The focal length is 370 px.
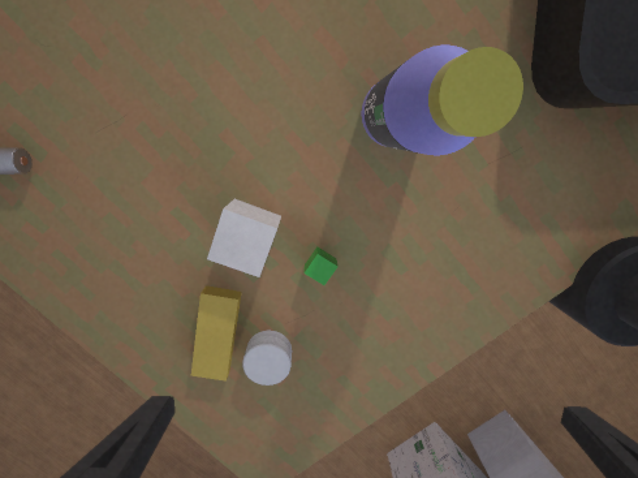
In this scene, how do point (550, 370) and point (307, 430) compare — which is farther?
point (550, 370)

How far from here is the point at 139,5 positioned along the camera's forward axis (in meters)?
0.24

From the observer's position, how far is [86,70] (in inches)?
9.88

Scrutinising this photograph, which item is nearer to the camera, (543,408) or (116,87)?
(116,87)

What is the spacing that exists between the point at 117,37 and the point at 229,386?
0.28 metres

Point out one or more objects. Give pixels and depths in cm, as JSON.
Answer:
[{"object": "cylinder", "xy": [267, 358], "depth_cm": 29.2}, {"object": "block", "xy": [320, 266], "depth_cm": 27.5}, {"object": "bottle", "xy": [451, 99], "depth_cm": 13.1}]

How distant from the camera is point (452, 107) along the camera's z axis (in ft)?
0.43

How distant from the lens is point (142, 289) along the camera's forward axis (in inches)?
11.71

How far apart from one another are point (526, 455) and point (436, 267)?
4.119 ft

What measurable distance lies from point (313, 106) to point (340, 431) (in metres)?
0.29

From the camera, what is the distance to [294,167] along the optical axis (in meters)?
0.27

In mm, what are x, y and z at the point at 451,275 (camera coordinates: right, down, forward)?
(108, 30, 300)

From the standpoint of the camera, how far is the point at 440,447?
126.5 centimetres

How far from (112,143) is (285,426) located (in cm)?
28.0

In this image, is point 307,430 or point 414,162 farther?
point 307,430

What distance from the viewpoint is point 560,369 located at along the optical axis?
4.316 feet

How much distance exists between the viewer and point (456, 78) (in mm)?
129

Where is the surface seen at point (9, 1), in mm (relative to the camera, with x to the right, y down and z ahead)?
(-202, -155, 238)
